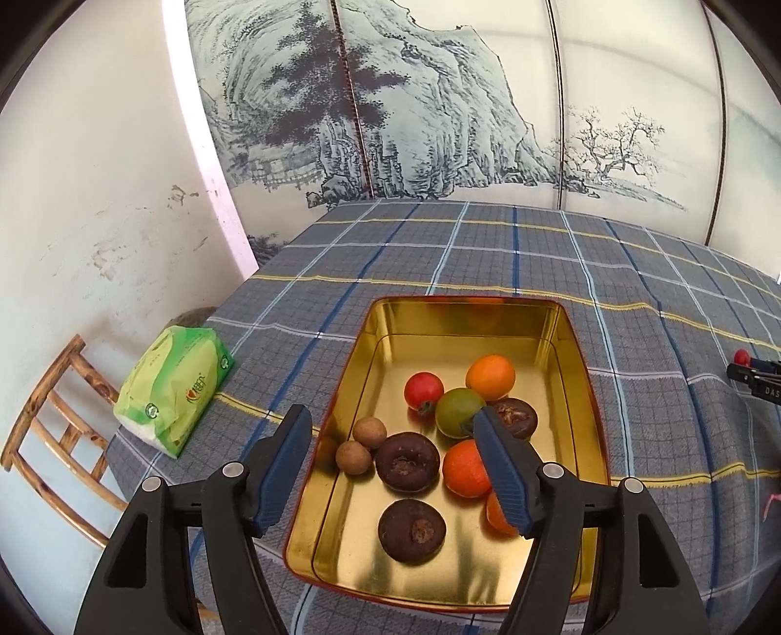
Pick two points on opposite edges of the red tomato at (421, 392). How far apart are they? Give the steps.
Actual size: about 3.3 cm
Opposite edges: (411, 410), (433, 374)
Size in pixels = sqrt((433 - 411)^2 + (410 - 374)^2) = 42 px
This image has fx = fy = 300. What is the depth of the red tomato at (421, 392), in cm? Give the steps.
Depth = focal length * actual size / size in pixels = 300 * 3.3 / 42 = 23.6 cm
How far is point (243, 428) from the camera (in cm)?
24.4
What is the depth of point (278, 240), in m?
0.921
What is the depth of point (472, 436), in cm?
20.5
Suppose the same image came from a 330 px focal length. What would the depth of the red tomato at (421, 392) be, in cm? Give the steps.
Depth = focal length * actual size / size in pixels = 330 * 3.3 / 42 = 25.9 cm
